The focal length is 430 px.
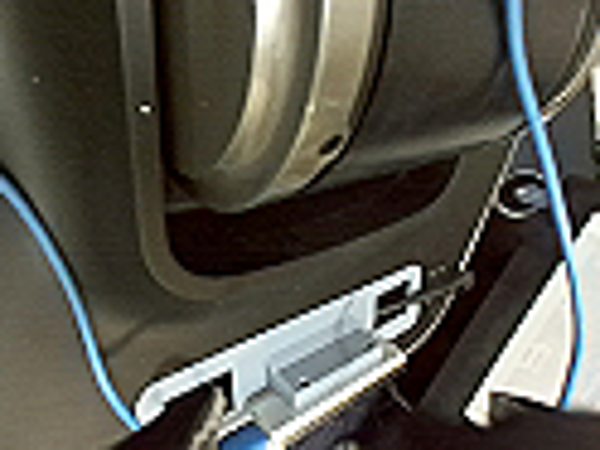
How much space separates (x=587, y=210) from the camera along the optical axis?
0.986 m

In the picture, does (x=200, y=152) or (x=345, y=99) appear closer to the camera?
(x=345, y=99)

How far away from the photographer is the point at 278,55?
10.1 cm

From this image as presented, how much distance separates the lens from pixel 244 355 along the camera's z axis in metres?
0.231

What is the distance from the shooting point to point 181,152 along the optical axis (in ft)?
0.460

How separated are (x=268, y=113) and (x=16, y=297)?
117mm

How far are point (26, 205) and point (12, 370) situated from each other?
0.066m

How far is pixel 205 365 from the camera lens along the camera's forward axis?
215 millimetres

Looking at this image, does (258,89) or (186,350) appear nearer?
(258,89)

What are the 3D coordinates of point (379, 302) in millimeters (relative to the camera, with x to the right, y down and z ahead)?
(54, 53, 300)

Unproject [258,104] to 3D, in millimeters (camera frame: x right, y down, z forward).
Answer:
(-10, -30, 107)

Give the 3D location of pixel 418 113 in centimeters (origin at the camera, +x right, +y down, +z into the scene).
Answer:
(3.5, -3.3, 13.3)

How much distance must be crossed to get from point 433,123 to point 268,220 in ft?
0.370

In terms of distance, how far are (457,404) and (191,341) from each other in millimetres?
884

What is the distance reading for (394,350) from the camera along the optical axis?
274 mm

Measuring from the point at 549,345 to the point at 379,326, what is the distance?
2.512 feet

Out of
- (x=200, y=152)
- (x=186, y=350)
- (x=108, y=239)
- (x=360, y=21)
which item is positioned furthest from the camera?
(x=186, y=350)

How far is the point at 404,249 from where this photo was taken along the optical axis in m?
0.304

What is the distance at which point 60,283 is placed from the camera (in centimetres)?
15.8

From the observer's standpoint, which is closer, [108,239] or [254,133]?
[254,133]

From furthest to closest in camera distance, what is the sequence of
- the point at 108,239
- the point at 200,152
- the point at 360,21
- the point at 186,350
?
the point at 186,350 > the point at 108,239 > the point at 200,152 > the point at 360,21

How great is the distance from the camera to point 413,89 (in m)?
0.124

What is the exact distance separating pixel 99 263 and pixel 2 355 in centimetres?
4.8
